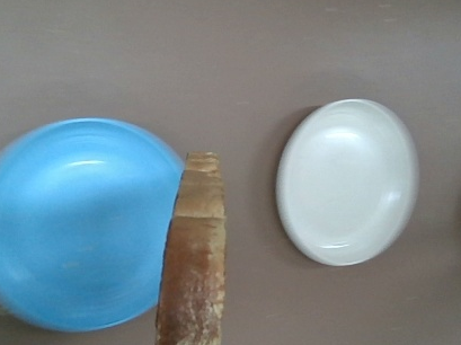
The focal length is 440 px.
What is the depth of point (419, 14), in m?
0.572
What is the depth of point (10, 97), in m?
0.389
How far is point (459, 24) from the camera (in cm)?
60.1
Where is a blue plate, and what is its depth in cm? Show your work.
Pixel: (72, 204)
Endpoints: (48, 328), (88, 119)
Span in pixels = √((88 − 48)² + (328 − 119)²) = 213 px
Real span ≈ 19.7 cm
Depth = focal length × real span ÷ span in pixels = 440 × 19.7 ÷ 213 = 40.7 cm
